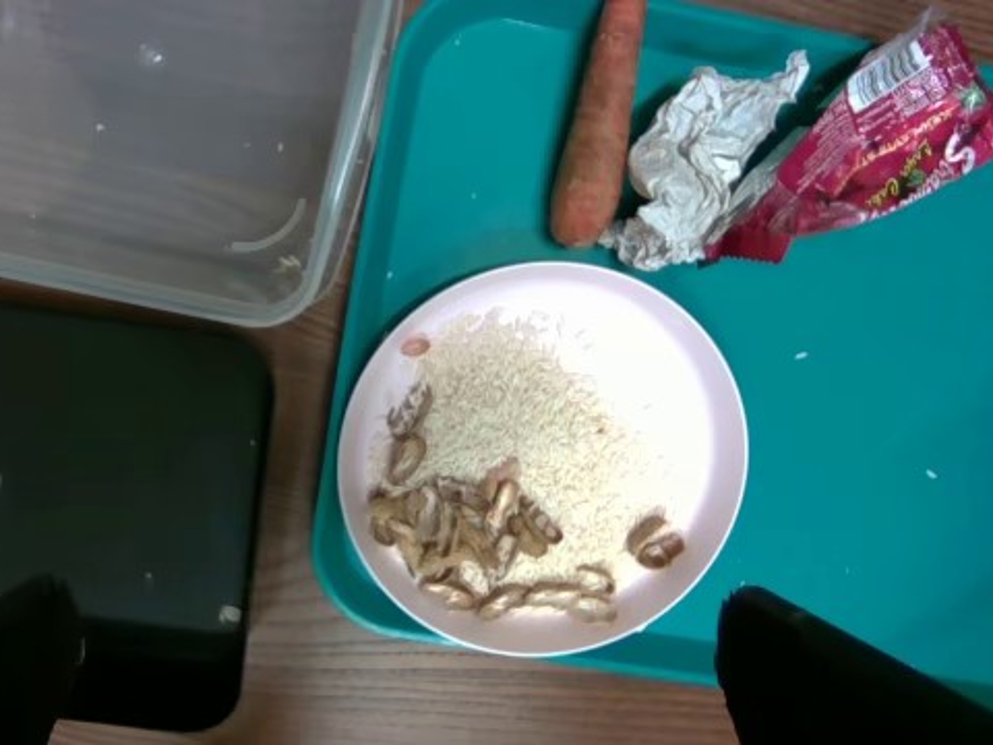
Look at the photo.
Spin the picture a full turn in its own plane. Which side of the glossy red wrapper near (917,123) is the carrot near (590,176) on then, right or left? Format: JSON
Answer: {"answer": "left"}
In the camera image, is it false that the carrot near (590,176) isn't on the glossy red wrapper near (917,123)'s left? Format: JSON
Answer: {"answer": "yes"}
